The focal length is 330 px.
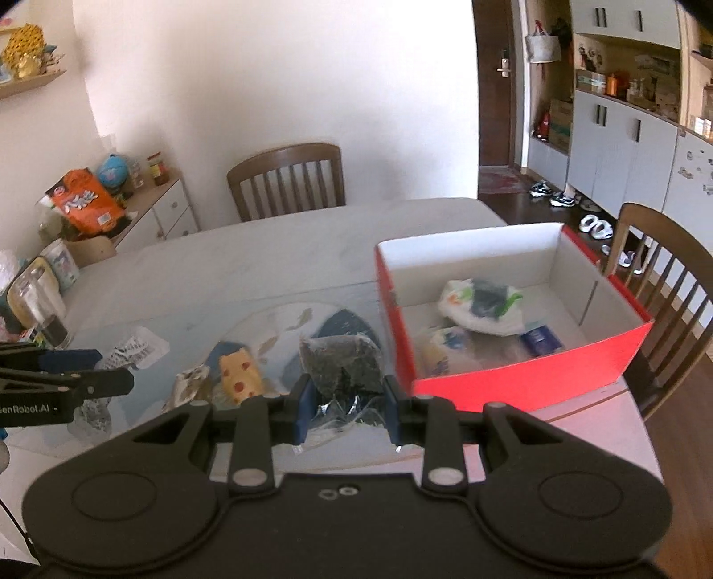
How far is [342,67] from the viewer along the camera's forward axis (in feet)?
3.37

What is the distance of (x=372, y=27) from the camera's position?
920 mm

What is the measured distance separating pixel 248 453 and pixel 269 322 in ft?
1.42

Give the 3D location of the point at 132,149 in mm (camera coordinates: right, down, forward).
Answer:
(-958, -686, 1120)

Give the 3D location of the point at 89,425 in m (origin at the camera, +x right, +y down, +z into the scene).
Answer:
(-0.167, 0.077, 0.155)

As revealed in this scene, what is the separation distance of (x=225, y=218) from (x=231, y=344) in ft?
3.68

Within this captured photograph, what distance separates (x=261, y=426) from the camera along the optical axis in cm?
7.6

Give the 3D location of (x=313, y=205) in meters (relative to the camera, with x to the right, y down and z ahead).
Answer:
(-0.149, -0.416, 1.350)

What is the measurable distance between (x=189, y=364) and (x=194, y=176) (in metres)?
1.13

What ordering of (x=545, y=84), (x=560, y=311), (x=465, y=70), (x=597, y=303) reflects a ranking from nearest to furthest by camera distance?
1. (x=597, y=303)
2. (x=560, y=311)
3. (x=465, y=70)
4. (x=545, y=84)

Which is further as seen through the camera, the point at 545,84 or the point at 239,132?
the point at 545,84

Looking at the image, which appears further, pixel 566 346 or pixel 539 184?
pixel 539 184

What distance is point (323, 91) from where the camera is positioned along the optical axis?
109.1 centimetres

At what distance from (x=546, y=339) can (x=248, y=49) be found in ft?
4.32

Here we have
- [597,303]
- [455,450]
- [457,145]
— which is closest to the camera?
[455,450]

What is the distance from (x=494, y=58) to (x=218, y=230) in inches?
116.17

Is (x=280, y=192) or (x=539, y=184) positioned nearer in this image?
(x=280, y=192)

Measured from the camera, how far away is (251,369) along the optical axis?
366 millimetres

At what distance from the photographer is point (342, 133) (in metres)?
1.22

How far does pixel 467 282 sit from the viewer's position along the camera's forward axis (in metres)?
0.41

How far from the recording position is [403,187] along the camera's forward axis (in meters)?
1.39

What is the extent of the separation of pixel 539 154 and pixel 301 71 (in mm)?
2382

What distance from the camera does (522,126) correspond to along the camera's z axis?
243.3cm
